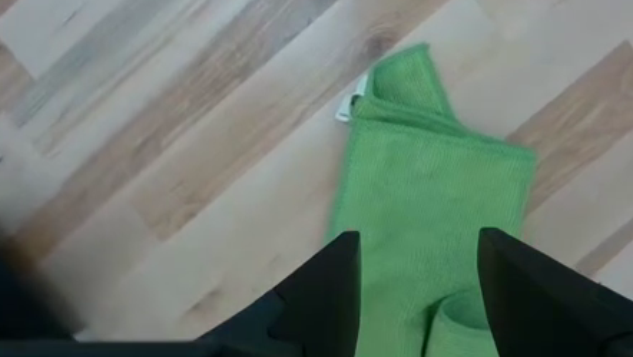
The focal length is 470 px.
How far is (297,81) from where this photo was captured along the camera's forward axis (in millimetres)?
291

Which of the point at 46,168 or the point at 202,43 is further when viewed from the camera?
the point at 46,168

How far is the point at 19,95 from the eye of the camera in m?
0.320

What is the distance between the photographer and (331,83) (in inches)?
11.35

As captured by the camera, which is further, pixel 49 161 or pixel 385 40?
pixel 49 161

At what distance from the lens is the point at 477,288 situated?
10.43 inches

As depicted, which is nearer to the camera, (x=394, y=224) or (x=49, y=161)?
(x=394, y=224)

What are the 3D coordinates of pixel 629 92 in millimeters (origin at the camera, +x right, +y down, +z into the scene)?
(191, -53, 260)

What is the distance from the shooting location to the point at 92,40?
0.309 metres

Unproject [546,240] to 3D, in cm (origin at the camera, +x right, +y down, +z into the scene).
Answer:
(14.4, 3.9, 27.6)

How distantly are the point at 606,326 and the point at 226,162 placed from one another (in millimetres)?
265

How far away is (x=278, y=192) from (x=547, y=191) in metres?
0.169

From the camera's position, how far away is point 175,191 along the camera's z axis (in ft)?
1.019

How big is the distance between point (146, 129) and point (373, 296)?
17.6cm

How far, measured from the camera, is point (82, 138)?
1.038ft

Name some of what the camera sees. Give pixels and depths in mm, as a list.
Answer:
- green towel [430, 207]: 270 mm

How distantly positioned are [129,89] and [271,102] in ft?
0.299

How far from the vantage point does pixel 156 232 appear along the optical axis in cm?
31.5
